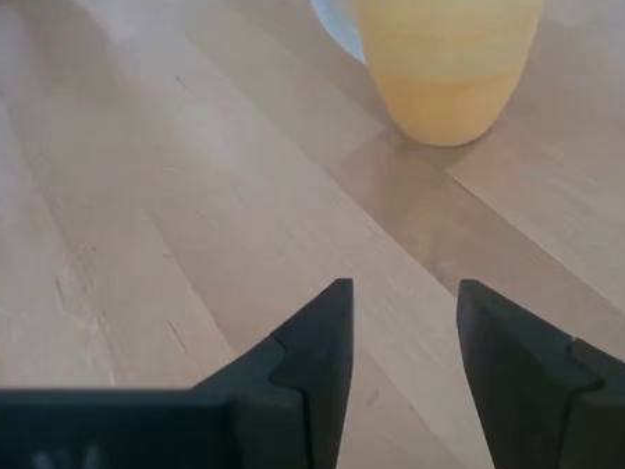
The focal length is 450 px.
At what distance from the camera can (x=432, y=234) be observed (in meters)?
0.219

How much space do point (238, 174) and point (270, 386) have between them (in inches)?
8.67

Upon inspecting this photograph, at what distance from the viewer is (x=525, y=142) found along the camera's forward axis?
0.237 m

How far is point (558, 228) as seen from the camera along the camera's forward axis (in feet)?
0.670

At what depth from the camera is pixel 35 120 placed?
34.6cm

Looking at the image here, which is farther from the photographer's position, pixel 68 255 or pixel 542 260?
pixel 68 255

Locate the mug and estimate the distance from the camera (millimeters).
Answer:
(447, 54), 185 millimeters

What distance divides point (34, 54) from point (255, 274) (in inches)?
12.22

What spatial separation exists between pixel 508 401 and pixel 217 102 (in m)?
0.283

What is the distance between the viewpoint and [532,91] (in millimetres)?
256

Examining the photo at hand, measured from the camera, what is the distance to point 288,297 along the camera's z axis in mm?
219

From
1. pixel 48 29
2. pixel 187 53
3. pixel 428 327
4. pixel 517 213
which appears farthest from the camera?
pixel 48 29

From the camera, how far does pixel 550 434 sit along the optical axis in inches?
2.36

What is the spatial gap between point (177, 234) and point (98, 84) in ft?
0.564

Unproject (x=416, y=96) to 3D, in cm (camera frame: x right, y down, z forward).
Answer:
(5.0, -6.6, 21.4)

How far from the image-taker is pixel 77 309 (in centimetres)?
24.4

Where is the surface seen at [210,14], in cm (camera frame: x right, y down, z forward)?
(-8.1, -17.8, 37.8)

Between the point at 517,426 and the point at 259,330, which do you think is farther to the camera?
the point at 259,330
